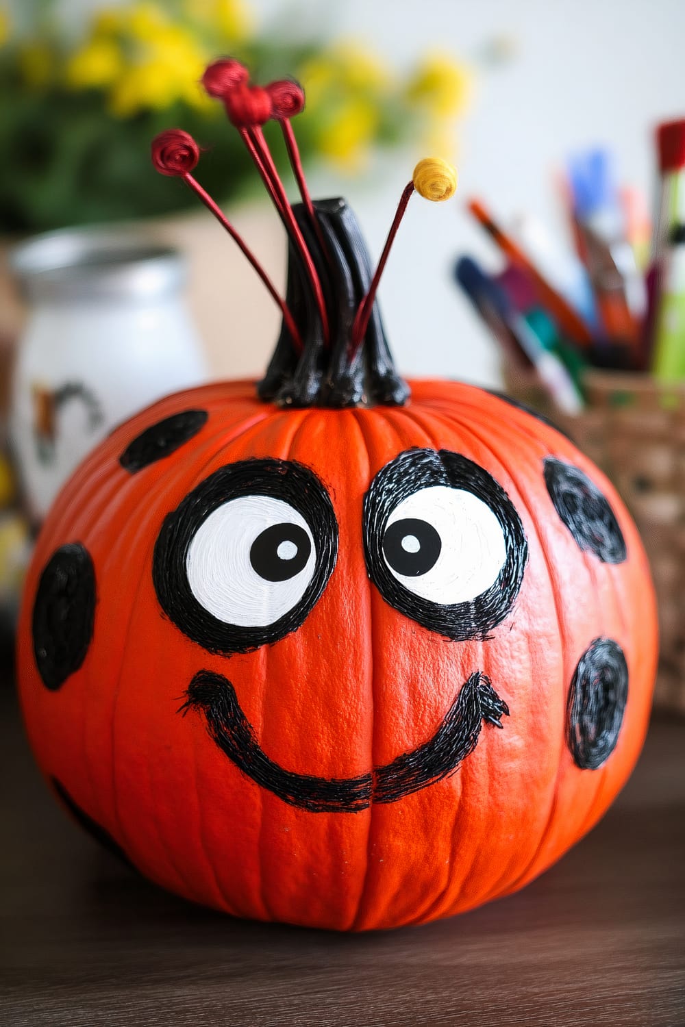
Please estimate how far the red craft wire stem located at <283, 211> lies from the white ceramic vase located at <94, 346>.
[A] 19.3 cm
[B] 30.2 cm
A
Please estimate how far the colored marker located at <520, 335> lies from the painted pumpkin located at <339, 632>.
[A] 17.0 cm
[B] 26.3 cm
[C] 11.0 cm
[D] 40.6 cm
B
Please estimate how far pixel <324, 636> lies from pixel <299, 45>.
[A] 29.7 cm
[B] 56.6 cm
B
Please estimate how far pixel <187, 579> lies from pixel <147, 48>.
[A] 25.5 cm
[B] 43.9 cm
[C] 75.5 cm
B
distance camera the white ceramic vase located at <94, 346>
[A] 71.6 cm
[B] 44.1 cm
A
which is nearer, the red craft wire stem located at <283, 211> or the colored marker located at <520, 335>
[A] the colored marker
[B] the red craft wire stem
B
